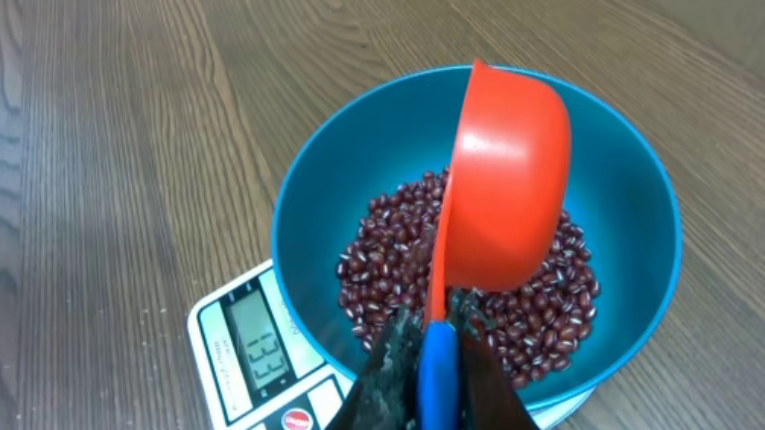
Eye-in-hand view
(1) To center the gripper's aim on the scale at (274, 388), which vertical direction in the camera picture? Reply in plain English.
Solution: Shift down, then it points at the scale.
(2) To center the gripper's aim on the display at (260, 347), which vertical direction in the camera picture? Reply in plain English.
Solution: Shift down, then it points at the display at (260, 347).
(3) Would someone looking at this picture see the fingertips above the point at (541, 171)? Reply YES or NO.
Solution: NO.
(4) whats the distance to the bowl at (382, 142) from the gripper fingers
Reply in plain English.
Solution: About 0.185 m straight-line.
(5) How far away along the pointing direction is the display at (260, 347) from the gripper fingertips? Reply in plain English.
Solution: 0.125 m from the fingertips.
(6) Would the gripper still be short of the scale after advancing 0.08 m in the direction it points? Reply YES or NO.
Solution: YES
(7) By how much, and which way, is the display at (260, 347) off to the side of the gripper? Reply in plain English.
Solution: Just about 0.100 m to the left.
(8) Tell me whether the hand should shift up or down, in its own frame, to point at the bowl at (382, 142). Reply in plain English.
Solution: To aim directly at the bowl at (382, 142), the end effector must shift, in its own frame, down.
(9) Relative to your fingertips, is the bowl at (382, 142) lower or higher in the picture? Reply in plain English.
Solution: In the picture, the bowl at (382, 142) appears higher than the fingertips.
